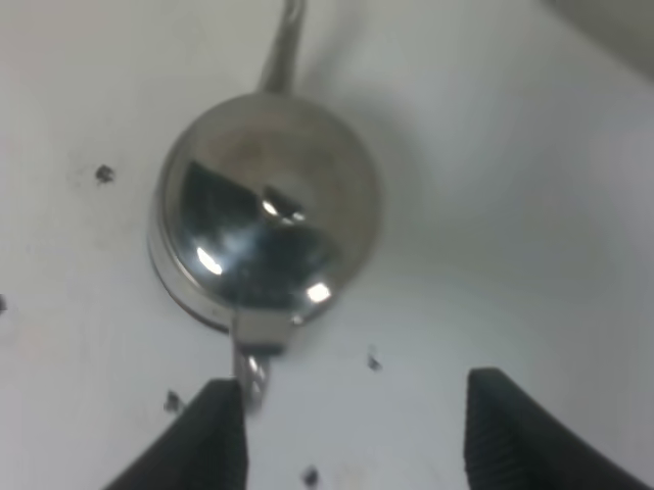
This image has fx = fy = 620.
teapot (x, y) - (267, 218)
